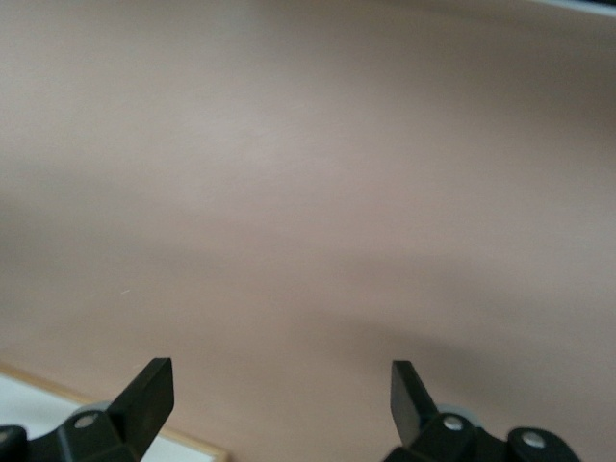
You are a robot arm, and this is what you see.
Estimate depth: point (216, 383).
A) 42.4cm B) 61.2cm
A) 42.4cm
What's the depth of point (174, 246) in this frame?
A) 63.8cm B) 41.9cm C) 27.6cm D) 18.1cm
B) 41.9cm
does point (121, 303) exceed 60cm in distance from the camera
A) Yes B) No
B) No
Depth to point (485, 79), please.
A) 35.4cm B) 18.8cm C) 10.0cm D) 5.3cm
A) 35.4cm
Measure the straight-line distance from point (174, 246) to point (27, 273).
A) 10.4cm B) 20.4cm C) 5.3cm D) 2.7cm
B) 20.4cm
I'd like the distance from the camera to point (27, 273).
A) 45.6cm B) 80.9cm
A) 45.6cm
